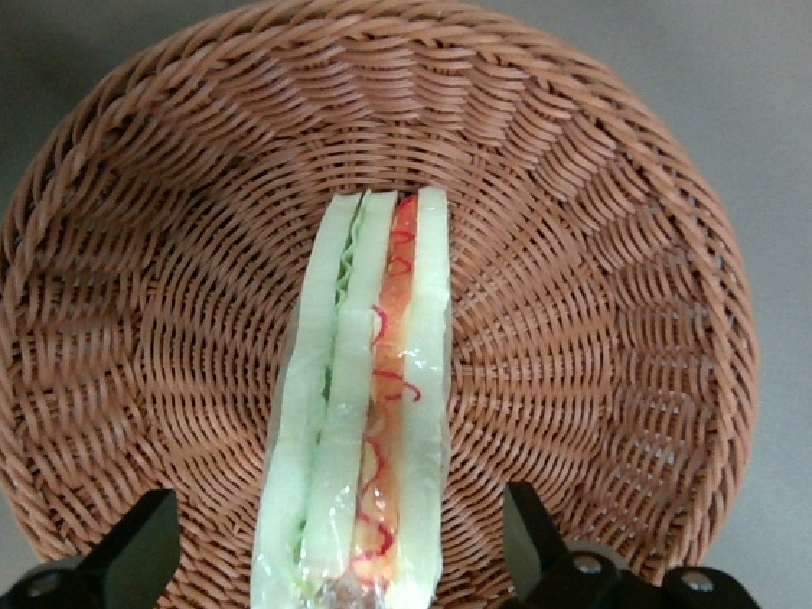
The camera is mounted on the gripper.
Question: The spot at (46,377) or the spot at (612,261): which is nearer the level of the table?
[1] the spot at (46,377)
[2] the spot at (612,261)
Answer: [2] the spot at (612,261)

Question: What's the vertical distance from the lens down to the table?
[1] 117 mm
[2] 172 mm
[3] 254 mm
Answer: [3] 254 mm

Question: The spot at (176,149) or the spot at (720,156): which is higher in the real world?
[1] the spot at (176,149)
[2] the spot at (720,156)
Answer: [1] the spot at (176,149)

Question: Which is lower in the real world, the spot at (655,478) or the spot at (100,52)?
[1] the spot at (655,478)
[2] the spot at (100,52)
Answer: [2] the spot at (100,52)

